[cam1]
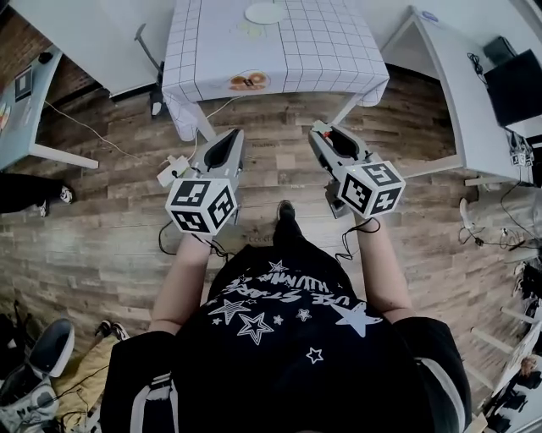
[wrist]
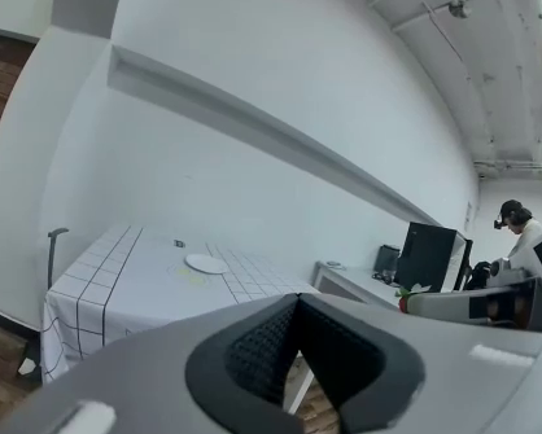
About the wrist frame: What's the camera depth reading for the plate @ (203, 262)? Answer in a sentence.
I'd say 70.4 cm.
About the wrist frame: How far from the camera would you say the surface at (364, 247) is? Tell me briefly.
Looks like 157.6 cm.
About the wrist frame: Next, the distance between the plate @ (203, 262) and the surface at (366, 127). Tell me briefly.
Somewhere around 131.4 cm.
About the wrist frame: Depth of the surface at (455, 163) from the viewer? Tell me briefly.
Estimated at 212.3 cm.
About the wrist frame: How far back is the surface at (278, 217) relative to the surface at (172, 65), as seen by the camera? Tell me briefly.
Looks like 50.1 cm.
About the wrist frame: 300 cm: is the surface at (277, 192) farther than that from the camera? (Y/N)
N
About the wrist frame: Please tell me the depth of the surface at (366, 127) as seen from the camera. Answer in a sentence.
I'd estimate 120.1 cm.
